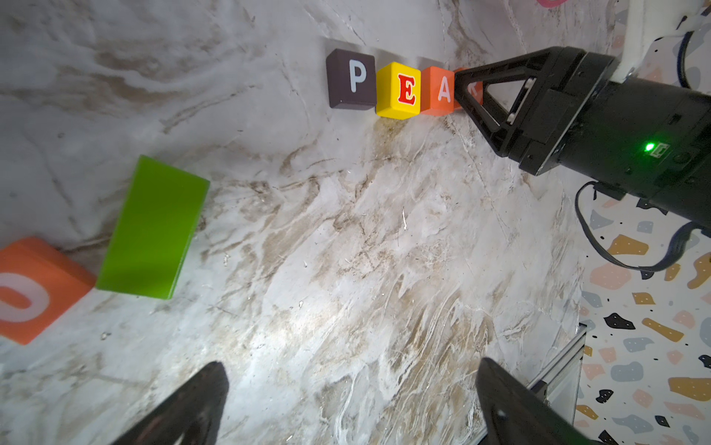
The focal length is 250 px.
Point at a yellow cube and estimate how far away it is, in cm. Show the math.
Pixel: (398, 79)
Endpoints: (376, 90), (420, 91)
Size in pixels = sqrt((420 - 376)**2 + (91 - 90)**2) = 44 px
Real size ~ 3.2 cm
Distance from the camera = focal length * real size / size in pixels = 250 * 3.2 / 44 = 18.2 cm
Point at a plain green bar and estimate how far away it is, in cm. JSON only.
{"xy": [149, 244], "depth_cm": 11.7}
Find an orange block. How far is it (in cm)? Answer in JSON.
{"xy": [438, 102], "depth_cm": 19.8}
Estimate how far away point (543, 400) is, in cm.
43.9
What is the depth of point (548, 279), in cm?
40.8
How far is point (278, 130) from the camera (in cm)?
15.5
